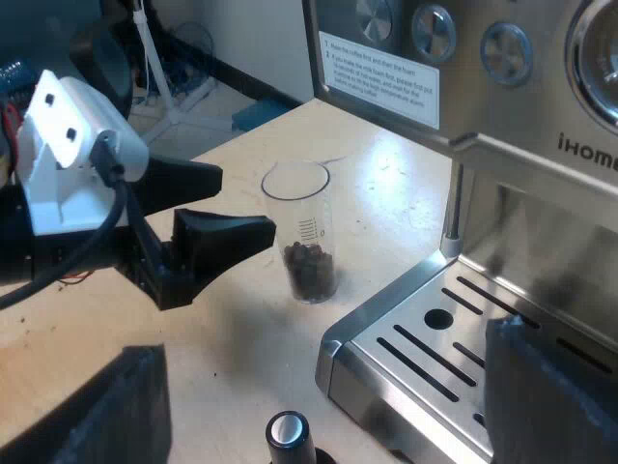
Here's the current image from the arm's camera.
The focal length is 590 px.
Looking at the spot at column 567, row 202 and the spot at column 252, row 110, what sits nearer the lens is the spot at column 567, row 202.
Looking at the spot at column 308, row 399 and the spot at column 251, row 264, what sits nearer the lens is the spot at column 308, row 399.
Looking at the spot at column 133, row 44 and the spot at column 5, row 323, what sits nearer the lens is the spot at column 5, row 323.
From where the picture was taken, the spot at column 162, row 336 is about 49 cm away.
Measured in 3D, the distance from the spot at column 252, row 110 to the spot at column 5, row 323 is 190 cm.
